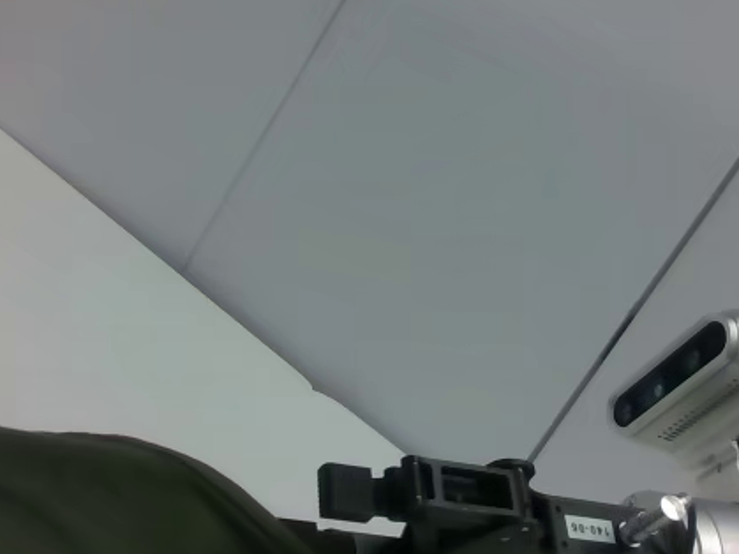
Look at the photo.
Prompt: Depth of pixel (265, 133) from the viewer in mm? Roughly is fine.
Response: 1007 mm.

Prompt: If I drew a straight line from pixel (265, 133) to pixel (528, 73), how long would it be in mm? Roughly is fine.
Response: 248 mm.

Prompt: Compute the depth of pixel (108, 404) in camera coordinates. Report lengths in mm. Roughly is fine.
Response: 621 mm.

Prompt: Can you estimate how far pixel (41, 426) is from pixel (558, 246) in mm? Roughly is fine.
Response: 494 mm.

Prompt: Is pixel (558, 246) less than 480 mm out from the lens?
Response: Nope.

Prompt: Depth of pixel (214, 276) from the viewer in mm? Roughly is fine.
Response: 1016 mm.

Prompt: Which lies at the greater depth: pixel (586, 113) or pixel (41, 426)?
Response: Pixel (586, 113).

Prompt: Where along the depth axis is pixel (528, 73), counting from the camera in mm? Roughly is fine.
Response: 922 mm.

